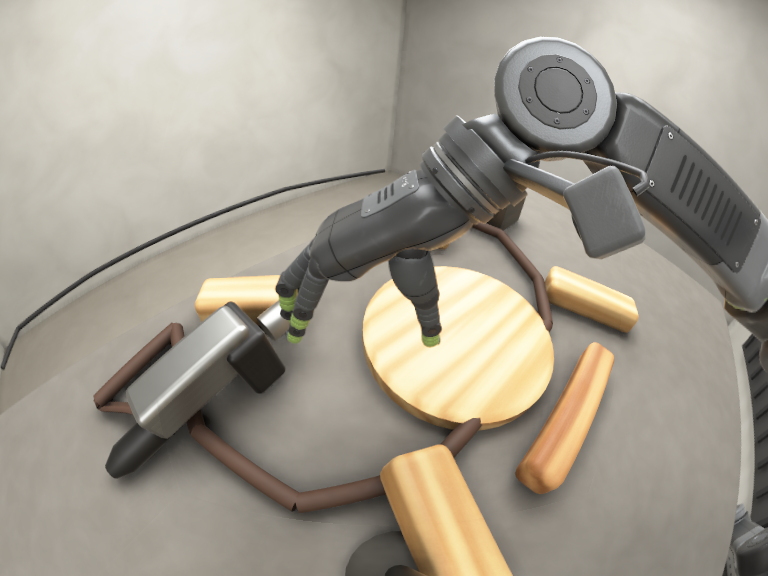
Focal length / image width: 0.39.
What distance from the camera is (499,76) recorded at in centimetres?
12.0

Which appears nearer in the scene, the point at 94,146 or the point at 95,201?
the point at 94,146

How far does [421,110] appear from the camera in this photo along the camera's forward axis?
2387 millimetres

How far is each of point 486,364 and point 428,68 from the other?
104.48 inches

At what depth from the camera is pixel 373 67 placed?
211.9 centimetres

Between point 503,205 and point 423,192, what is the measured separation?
49 millimetres

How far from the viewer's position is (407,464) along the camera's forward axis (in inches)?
9.09

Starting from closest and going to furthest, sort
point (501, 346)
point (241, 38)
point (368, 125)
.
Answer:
point (501, 346) → point (241, 38) → point (368, 125)

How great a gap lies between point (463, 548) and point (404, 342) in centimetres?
25.0

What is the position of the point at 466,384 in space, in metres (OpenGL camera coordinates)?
(0.097, -0.114, -0.335)

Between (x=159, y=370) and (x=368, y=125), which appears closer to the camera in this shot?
(x=159, y=370)

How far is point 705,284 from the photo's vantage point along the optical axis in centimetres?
121.2

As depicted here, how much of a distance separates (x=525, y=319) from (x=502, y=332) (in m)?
0.05

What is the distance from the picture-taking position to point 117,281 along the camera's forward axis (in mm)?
1494

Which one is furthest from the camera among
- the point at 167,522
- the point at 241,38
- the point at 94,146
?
the point at 241,38

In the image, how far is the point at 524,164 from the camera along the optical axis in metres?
0.13

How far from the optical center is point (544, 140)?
12.4 centimetres

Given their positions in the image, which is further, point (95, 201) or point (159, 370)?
point (95, 201)

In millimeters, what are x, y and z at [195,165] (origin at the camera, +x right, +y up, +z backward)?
(-1255, 815, -1628)

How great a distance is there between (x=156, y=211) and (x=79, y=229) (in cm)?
57.5

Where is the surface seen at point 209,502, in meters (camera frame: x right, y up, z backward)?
(-0.183, -0.225, -0.223)

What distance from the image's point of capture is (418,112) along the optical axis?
242.0cm

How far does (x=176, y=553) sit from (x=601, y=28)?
261.1 centimetres
